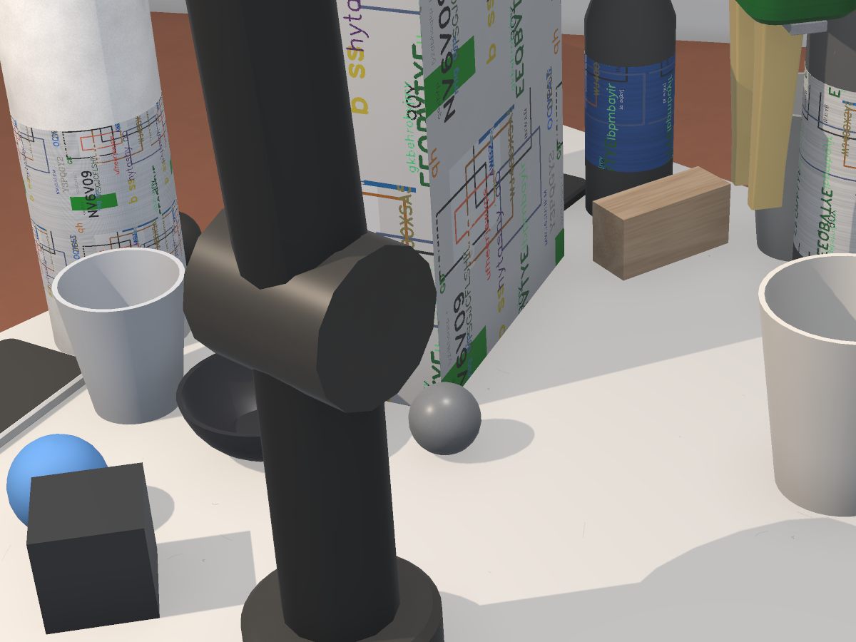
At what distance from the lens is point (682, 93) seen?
3.121m

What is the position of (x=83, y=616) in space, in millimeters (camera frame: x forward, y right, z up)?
(808, -166, -142)

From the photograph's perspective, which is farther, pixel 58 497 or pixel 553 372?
pixel 553 372

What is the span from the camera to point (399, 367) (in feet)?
2.225

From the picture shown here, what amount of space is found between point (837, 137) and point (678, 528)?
25.4 cm

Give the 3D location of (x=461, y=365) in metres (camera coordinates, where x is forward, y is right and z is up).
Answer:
(0.970, 0.019, -0.026)

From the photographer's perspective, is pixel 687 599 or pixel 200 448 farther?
pixel 200 448

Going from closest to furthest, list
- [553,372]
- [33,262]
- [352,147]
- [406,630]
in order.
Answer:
[352,147]
[406,630]
[553,372]
[33,262]

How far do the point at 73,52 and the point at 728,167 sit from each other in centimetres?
204.6

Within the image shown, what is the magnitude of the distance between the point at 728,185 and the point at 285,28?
0.559 metres

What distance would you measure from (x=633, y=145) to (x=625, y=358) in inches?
7.16

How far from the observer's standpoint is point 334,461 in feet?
2.268

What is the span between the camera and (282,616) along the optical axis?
0.759 m

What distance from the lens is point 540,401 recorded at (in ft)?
3.157

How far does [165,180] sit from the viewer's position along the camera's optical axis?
0.995 metres

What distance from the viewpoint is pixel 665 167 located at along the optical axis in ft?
3.720

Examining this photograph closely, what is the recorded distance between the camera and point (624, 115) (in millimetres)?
1103
